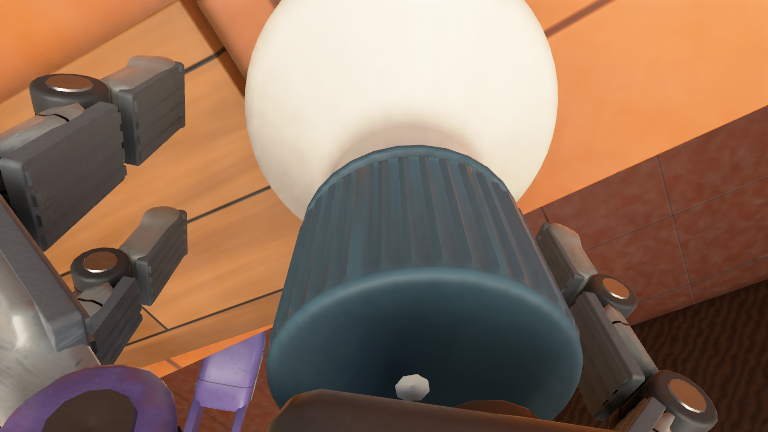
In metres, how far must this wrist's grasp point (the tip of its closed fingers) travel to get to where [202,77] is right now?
0.140

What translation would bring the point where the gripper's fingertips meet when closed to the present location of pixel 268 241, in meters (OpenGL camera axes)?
(-0.075, -0.021, -0.139)

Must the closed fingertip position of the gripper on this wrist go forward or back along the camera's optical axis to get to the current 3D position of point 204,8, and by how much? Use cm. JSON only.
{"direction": "forward", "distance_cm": 7.2}

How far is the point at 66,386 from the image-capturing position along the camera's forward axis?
4.3cm

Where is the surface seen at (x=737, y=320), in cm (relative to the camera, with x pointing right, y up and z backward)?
(126.6, -37.4, -150.9)

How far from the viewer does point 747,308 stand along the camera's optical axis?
59.84 inches

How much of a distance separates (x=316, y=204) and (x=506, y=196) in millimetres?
28

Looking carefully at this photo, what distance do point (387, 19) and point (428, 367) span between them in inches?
2.70

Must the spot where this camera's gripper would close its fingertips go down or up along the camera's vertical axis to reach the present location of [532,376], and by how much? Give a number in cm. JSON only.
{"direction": "down", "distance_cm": 2.2}

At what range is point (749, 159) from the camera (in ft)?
4.195

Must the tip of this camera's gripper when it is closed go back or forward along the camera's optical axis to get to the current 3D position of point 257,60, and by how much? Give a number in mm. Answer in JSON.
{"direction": "back", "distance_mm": 53}

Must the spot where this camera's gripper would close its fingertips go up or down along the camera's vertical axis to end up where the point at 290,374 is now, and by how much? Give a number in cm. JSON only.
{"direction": "down", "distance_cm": 2.1}

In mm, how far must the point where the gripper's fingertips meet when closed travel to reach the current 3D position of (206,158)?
149

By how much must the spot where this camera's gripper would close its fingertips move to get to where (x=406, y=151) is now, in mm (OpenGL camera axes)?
(9, 6, 92)

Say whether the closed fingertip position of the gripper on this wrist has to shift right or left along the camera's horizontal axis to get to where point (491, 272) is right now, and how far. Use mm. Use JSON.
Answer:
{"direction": "right", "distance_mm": 16}

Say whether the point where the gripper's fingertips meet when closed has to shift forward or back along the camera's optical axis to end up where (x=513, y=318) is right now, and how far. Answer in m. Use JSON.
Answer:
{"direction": "back", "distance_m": 0.111}

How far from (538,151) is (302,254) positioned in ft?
0.246

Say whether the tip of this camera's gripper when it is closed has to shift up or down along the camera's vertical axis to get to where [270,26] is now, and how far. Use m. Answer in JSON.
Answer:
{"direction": "up", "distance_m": 0.041}

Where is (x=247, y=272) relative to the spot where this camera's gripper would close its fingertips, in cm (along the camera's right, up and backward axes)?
(-9.5, -4.5, -15.5)

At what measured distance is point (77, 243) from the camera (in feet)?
0.964
